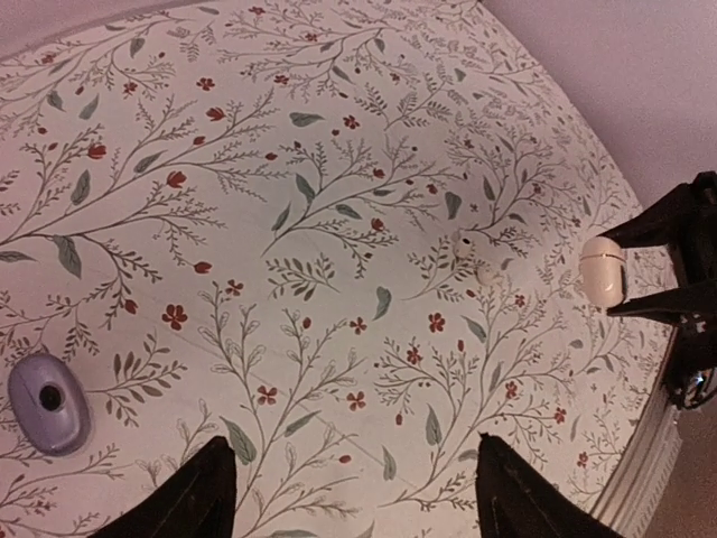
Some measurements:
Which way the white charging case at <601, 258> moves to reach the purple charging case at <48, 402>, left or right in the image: left.
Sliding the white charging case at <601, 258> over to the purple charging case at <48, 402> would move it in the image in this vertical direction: down.
